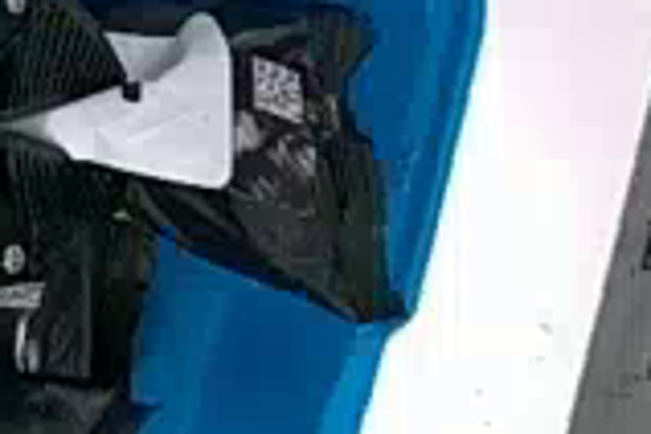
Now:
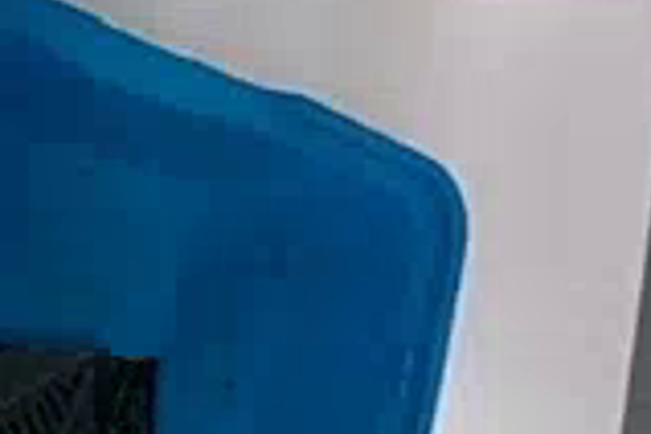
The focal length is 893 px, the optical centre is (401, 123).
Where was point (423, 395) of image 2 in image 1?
[431, 179]
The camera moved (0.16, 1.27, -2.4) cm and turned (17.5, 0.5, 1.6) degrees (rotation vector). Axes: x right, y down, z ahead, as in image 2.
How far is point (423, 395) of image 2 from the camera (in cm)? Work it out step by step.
Match in image 1: (431, 179)
Lens distortion: small
Corrected for the turn = (431, 179) rotated by (-17.5, -0.5, -1.6) degrees = (431, 466)
Shift in y = 466 - 395 = 71 px
Pixels from centre = 466 - 123 = 343 px
Depth = (focal length * move down - pixels from centre * move ahead) / shift = (893 * 1.27 - 343 * (-2.4)) / 71 = (1134.11 - (-823.2)) / 71 = 1957.31 / 71 = 27.6 cm
